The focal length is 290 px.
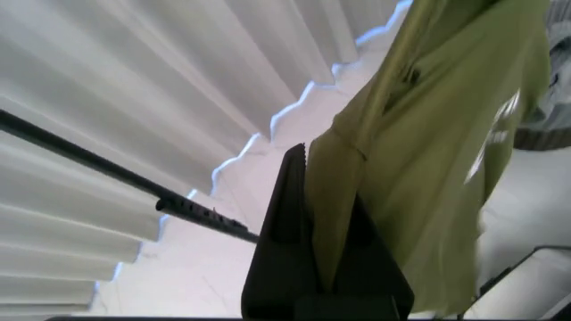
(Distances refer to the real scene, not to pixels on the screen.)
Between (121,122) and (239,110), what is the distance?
475mm

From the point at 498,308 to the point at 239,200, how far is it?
3.386 ft

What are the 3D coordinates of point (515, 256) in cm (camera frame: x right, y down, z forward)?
(69.5, 27.9, 86.0)

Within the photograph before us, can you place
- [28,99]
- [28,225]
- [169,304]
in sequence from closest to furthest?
[28,99], [28,225], [169,304]

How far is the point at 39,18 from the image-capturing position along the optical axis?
0.770 meters

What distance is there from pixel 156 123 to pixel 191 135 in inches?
6.69

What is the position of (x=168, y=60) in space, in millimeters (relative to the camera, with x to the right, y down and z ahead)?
(-402, -361, 1012)

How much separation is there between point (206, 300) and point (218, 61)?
100.3 centimetres

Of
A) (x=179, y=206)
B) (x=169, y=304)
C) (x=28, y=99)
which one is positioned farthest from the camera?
(x=169, y=304)

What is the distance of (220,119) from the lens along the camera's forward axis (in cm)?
131.7

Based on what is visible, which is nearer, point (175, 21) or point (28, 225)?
point (175, 21)

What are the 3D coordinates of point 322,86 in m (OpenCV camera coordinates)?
(0.199, -0.383, 1.463)

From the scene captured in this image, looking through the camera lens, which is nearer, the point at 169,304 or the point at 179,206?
the point at 179,206

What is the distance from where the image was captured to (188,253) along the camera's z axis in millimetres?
1404

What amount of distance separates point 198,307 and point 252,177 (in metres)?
0.619

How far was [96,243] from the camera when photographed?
134.0cm

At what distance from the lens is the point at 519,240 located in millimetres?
872

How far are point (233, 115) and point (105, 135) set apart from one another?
0.520 metres

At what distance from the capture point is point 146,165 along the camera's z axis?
1.182 meters

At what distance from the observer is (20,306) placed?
133.2cm

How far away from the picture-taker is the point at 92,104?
0.965 metres

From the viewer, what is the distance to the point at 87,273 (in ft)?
4.674
